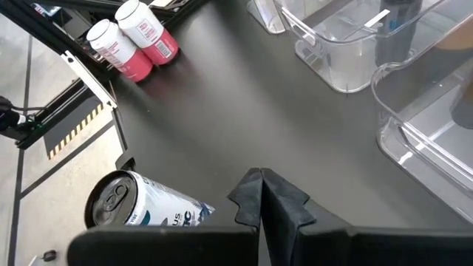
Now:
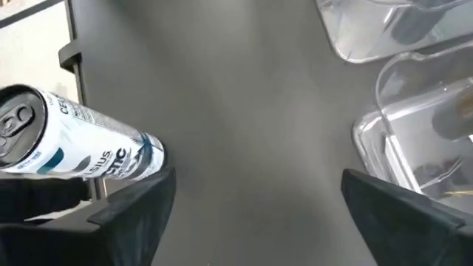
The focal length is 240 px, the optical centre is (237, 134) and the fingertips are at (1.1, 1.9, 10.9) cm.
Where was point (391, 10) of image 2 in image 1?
[360, 44]
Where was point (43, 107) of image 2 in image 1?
[134, 180]
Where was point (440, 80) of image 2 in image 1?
[432, 81]
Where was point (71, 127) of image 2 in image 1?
[153, 194]
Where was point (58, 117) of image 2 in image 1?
[143, 186]
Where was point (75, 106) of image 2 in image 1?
[150, 179]
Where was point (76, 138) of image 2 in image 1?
[157, 202]
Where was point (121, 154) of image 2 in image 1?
[188, 217]
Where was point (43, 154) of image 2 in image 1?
[138, 216]
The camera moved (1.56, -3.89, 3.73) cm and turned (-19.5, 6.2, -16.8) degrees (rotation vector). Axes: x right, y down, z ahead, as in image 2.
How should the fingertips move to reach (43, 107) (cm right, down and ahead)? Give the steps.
In image 1: (134, 180)
Lens distortion: small
With the camera's turn undone = (134, 180) rotated by (19.5, -6.2, 16.8) degrees = (103, 61)
Parallax in x = 103 - 43 = 60 px
Pixels from centre = 103 - 237 = -134 px
Depth = (focal length * move right - pixels from centre * move ahead) / parallax = (240 * 1.56 - (-134) * 3.73) / 60 = (374.4 - (-499.82)) / 60 = 874.22 / 60 = 14.6 cm
Right of the camera = (x - centre x) * depth / focal length = (43 - 237) * 14.6 / 240 = -11.8 cm
Down from the camera = (y - centre y) * depth / focal length = (107 - 134) * 14.6 / 240 = -1.6 cm
From the fingertips = (right, down, depth) - fingertips = (-11.8, -1.6, 14.6) - (1.1, 1.9, 10.9) = (-12.9, -3.5, 3.7) cm
Between the fingers? no
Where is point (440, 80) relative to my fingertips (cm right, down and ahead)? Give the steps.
In image 1: (432, 81)
Lens distortion: small
With the camera's turn undone = (432, 81) rotated by (19.5, -6.2, 16.8) degrees = (427, 55)
Parallax in y = 55 - 80 = -25 px
Pixels from centre = 55 - 134 = -79 px
Depth = (focal length * move down - pixels from centre * move ahead) / parallax = (240 * (-3.89) - (-79) * 3.73) / (-25) = (-933.6 - (-294.67)) / (-25) = -638.93 / (-25) = 25.6 cm
Right of the camera ~ 21.9 cm
Down from the camera ~ -5.8 cm
From the fingertips = (right, down, depth) - fingertips = (21.9, -5.8, 25.6) - (1.1, 1.9, 10.9) = (20.8, -7.7, 14.7) cm
Between the fingers? no
